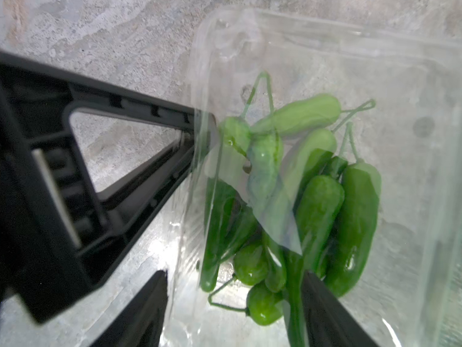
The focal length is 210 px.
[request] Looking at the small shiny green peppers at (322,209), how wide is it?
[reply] 2.2cm.
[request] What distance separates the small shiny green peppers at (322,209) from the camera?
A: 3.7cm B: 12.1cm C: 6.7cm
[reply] B
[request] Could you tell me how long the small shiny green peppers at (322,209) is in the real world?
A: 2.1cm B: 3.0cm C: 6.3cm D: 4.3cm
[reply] D
